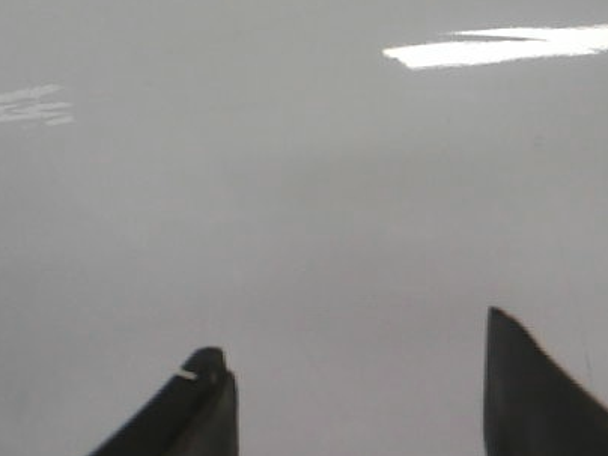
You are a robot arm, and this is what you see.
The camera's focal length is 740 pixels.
**What depth does the camera see the point at (375, 190) at? [inches]**
It's 15.0 inches away.

**camera to the point at (273, 324) distance pls
[inches]**
Roughly 15.9 inches from the viewpoint.

**Find the depth of the point at (224, 86). [inches]**
The depth is 15.4 inches.

